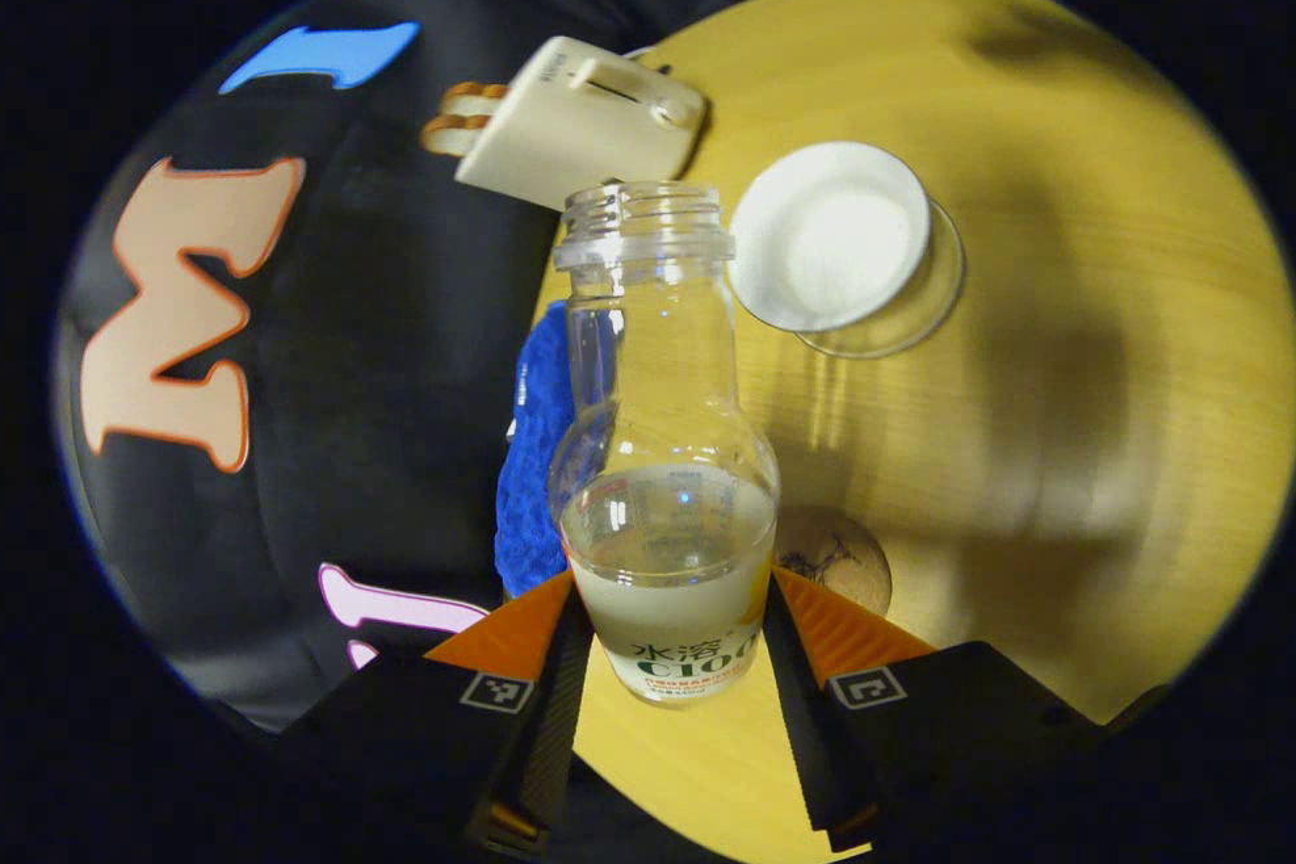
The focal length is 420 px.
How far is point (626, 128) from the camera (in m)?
0.23
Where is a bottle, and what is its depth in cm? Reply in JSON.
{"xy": [662, 469], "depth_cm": 8.8}
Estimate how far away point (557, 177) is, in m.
0.28
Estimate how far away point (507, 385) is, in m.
0.46
